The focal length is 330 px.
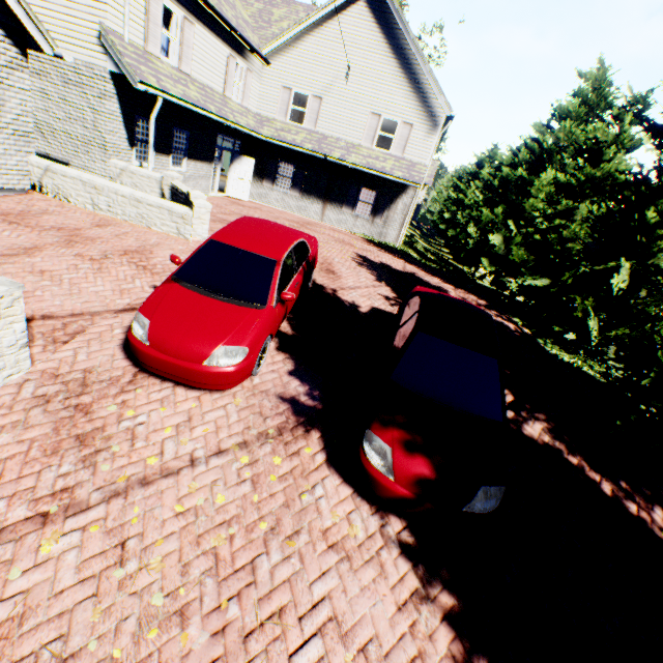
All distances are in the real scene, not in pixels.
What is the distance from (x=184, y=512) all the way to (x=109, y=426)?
5.14 ft

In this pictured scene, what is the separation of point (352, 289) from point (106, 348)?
5876 millimetres

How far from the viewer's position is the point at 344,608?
3.26m

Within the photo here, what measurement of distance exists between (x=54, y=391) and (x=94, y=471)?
148 centimetres

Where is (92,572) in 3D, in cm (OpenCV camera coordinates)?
(-218, 220, 303)

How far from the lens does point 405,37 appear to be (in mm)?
15688

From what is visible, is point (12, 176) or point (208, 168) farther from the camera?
point (208, 168)

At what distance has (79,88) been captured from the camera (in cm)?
1024

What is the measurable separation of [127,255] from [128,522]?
5.75 m

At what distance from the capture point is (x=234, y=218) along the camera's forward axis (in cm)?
1288

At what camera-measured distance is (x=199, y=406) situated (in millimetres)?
4781

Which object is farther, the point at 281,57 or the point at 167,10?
the point at 281,57

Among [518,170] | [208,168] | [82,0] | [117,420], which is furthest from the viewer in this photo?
[518,170]

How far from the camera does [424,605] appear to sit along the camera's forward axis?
3.45 meters

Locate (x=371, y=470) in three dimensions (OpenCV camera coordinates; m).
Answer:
(0.47, 1.65, 3.93)

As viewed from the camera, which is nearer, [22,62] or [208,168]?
[22,62]

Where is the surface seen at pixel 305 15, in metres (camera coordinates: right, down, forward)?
(-1.58, -18.90, 19.80)

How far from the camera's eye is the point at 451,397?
452 cm

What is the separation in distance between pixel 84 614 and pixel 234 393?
2.80 m

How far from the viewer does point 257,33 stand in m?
18.4

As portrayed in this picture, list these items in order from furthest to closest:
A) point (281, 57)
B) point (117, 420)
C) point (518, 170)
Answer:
point (518, 170) > point (281, 57) > point (117, 420)

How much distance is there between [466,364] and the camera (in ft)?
15.7

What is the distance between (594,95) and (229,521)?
22965mm
